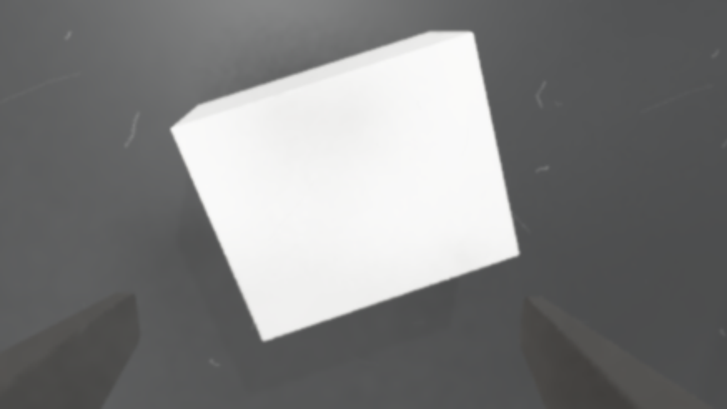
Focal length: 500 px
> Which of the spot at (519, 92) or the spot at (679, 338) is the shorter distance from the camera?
the spot at (519, 92)
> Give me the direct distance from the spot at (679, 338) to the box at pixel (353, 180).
24.2 cm
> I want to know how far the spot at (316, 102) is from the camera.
17.1 cm
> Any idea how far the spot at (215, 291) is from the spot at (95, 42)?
12.4 cm
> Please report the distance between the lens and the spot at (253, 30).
21.2 cm
